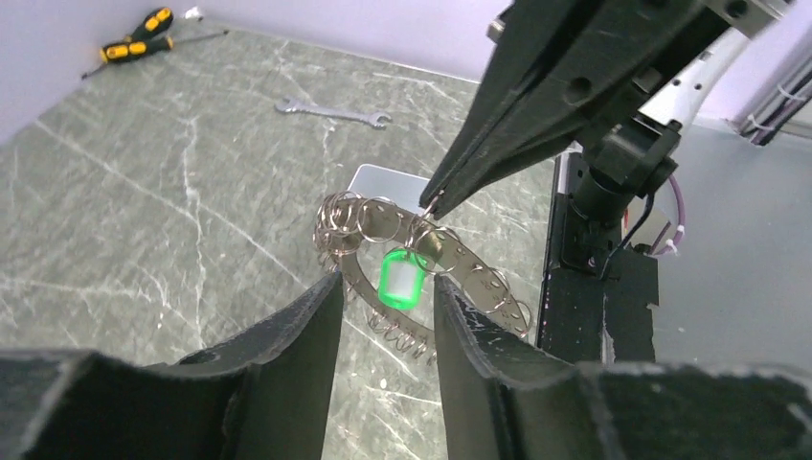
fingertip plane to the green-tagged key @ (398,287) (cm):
2.9
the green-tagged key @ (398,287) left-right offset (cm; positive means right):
+0.3
